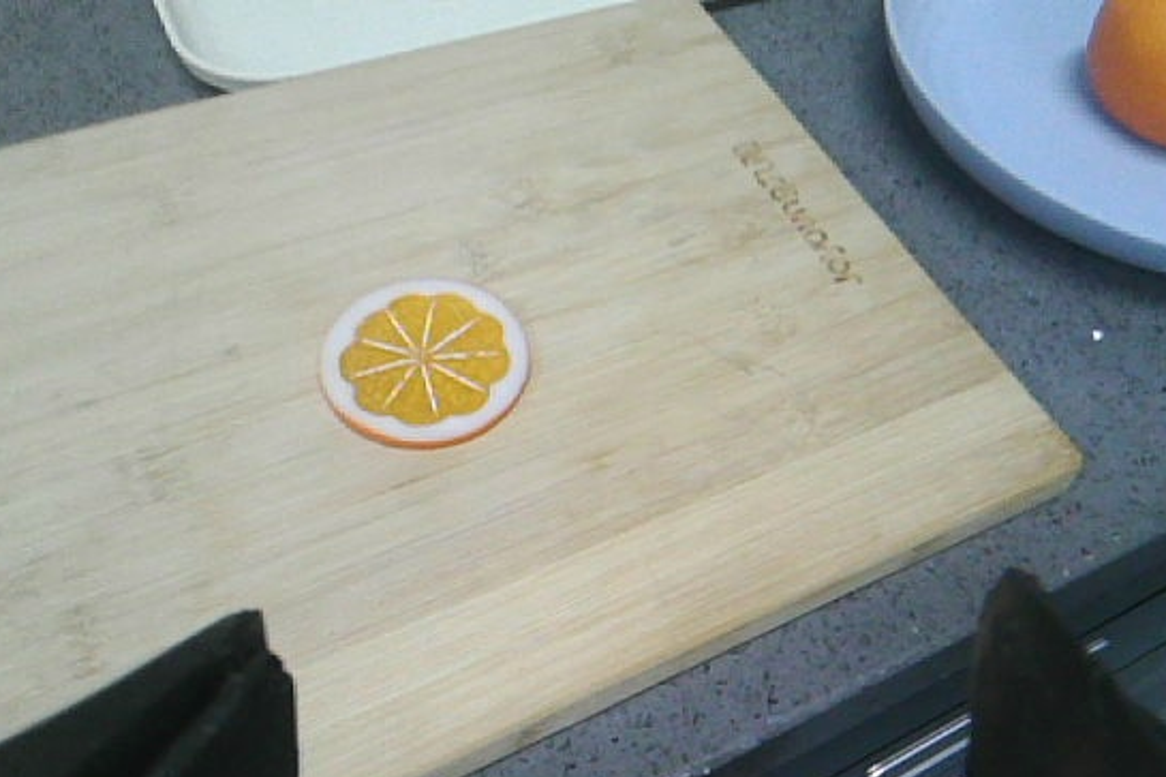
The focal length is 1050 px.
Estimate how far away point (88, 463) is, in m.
0.271
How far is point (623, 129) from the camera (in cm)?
36.1
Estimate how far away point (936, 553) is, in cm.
29.2
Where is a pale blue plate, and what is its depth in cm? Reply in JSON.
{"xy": [993, 75], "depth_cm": 41.4}
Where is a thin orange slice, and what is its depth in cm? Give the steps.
Pixel: (424, 358)
Edges: (321, 362), (527, 362)
Size in the image = 527 - 321 = 206 px
Real size ≈ 5.6 cm
Distance from the camera = focal length · real size / size in the image = 1050 · 5.6 / 206 = 28.5 cm
